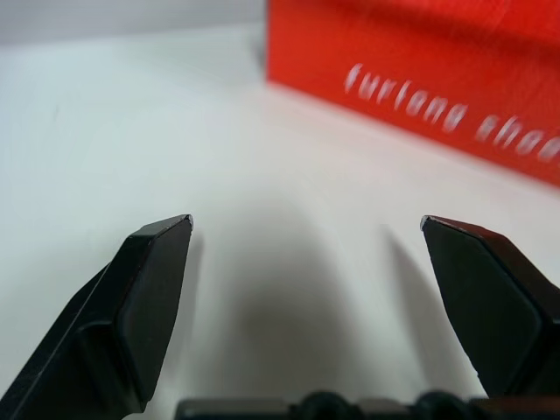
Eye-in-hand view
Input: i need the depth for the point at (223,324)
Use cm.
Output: That's 10.9 cm.
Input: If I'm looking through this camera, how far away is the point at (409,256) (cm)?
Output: About 13.0 cm from the camera.
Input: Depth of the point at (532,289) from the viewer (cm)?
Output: About 6.3 cm.
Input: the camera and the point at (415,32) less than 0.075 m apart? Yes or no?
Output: No.
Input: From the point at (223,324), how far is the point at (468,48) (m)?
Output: About 0.140 m.
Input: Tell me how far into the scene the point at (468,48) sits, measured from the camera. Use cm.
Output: Approximately 13.6 cm.
